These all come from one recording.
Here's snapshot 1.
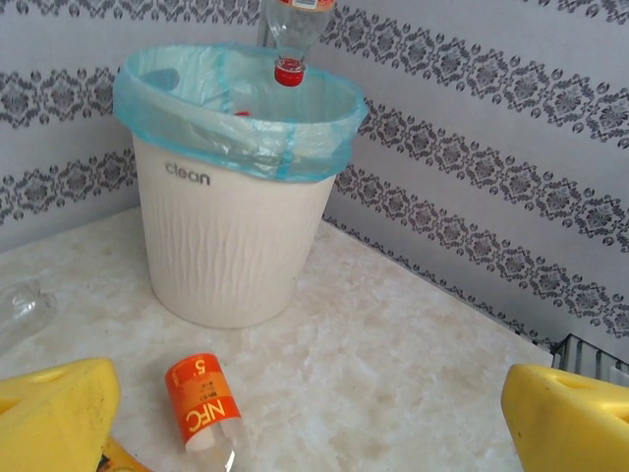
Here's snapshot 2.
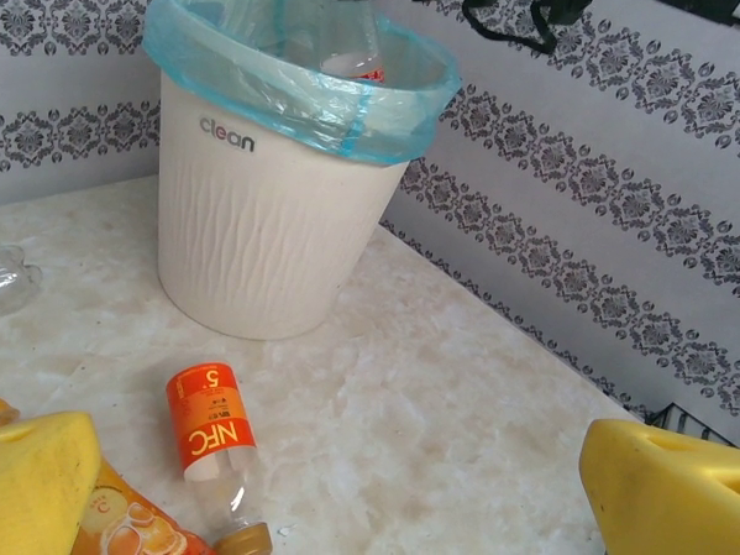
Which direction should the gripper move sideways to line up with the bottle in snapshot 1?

left

